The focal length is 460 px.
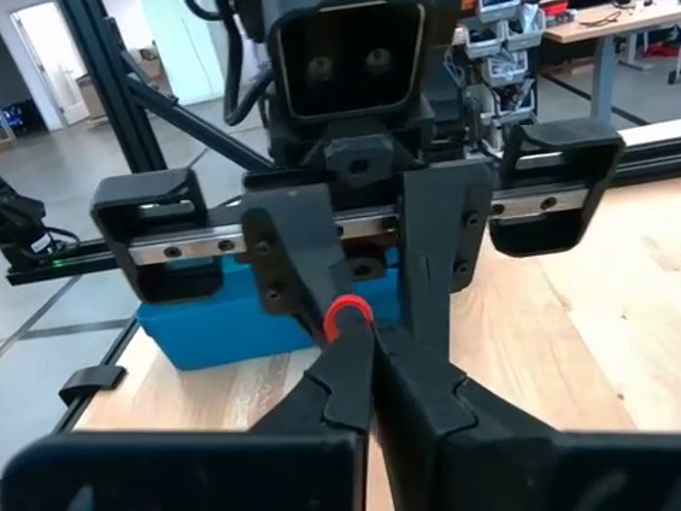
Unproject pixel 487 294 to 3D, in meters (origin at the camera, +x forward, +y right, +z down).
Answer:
(0.417, 0.131, 0.035)

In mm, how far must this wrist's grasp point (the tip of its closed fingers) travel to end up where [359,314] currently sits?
21

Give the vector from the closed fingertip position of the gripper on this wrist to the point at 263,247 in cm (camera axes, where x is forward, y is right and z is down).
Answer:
(4.7, -3.3, -2.2)

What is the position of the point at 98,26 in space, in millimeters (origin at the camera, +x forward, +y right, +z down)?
(470, -254, -240)

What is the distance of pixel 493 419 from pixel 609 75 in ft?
8.716

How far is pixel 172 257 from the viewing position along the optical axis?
0.559ft

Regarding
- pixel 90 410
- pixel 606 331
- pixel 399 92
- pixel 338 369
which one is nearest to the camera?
pixel 338 369

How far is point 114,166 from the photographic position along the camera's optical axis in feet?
12.274

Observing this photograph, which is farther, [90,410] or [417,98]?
[90,410]

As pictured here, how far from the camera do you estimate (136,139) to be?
0.527 metres

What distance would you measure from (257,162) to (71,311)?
213.4cm

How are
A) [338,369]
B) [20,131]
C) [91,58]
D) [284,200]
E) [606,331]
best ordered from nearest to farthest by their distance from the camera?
[338,369] → [284,200] → [606,331] → [91,58] → [20,131]

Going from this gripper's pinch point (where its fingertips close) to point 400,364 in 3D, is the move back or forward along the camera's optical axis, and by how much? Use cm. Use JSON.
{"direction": "back", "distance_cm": 2.8}

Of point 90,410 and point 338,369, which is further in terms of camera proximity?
point 90,410

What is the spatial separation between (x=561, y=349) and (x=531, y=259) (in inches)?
5.03

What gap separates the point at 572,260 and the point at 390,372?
410mm

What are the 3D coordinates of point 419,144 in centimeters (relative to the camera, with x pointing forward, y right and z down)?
(17.6, 3.0, -4.2)

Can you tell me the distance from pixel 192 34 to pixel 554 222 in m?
5.095

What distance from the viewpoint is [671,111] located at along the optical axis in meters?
2.699

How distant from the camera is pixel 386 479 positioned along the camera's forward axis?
0.281 metres

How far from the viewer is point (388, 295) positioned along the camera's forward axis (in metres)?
0.374

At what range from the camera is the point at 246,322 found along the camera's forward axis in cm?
38.0

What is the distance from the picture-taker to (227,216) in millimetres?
173

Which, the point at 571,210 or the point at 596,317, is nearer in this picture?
the point at 571,210

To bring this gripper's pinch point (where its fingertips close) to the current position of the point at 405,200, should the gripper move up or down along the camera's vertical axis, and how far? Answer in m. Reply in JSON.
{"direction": "up", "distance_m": 0.037}

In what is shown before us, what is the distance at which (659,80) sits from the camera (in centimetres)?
326.8

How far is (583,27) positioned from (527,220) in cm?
211.3
